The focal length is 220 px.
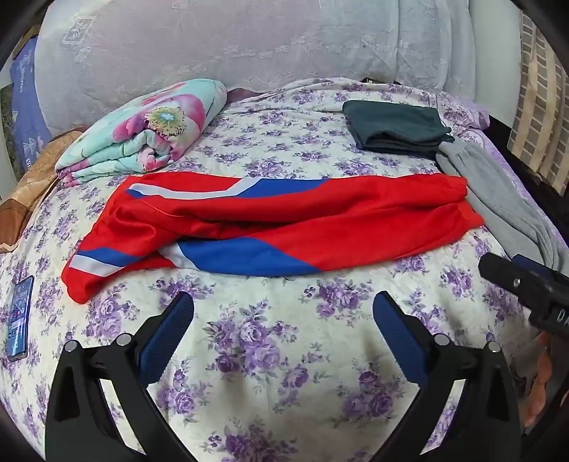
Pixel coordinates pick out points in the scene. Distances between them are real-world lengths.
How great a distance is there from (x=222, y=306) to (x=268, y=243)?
0.076m

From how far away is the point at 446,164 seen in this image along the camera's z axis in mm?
361

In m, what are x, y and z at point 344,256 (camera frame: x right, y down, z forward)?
(0.061, 0.023, 0.212)

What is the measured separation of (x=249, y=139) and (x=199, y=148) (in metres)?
0.121

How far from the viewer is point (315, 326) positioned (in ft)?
0.577

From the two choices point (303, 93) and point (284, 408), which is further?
point (303, 93)

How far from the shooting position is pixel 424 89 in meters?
0.540

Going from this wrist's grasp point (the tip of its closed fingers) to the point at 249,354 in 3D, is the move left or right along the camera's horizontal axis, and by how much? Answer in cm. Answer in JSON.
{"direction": "left", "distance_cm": 2.7}

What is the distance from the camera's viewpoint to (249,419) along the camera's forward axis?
11.8cm

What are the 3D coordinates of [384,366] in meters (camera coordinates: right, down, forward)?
(0.083, 0.108, 0.140)

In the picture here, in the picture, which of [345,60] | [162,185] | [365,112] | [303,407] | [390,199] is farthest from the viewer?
[345,60]

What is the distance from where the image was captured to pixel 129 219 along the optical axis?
0.616ft

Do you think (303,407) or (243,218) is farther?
(243,218)

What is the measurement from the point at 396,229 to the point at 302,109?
19.09 inches

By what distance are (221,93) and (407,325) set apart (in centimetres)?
72.8

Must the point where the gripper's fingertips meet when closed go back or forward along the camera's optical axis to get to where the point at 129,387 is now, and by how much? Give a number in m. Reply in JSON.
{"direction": "back", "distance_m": 0.089}

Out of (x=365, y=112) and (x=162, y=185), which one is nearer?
(x=162, y=185)

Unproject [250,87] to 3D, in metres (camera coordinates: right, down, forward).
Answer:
(-0.109, -0.504, 0.627)

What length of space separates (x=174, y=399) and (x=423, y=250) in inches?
11.58

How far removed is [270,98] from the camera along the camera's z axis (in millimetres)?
611

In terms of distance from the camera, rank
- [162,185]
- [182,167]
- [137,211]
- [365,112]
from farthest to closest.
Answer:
[365,112], [182,167], [162,185], [137,211]

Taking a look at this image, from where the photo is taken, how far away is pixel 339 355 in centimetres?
15.4

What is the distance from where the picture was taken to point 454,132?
0.512 metres

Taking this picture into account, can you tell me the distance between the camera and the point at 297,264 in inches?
8.19

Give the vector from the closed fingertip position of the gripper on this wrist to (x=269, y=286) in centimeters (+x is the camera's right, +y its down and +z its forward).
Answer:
(-1.3, 1.7, 7.8)

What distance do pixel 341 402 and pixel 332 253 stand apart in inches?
5.48

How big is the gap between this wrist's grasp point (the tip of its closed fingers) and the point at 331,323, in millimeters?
77
